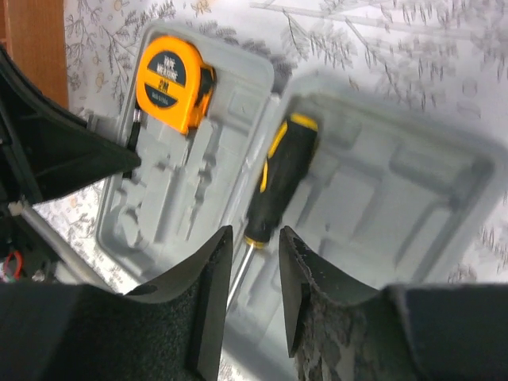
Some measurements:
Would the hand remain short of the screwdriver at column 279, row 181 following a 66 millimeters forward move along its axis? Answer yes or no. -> no
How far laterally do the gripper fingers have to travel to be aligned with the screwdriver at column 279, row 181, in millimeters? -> right 14
